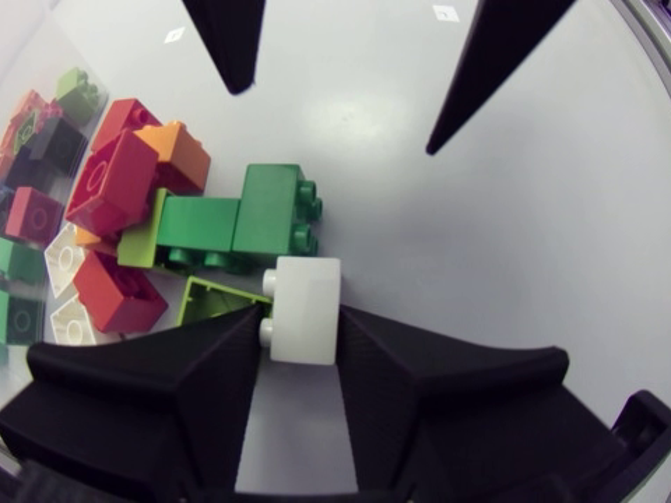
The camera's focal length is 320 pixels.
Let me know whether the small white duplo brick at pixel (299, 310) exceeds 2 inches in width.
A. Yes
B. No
B. No

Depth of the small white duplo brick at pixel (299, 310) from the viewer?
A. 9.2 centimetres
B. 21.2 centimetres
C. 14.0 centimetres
A. 9.2 centimetres

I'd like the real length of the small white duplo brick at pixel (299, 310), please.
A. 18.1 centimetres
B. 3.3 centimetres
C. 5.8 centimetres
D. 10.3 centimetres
B. 3.3 centimetres

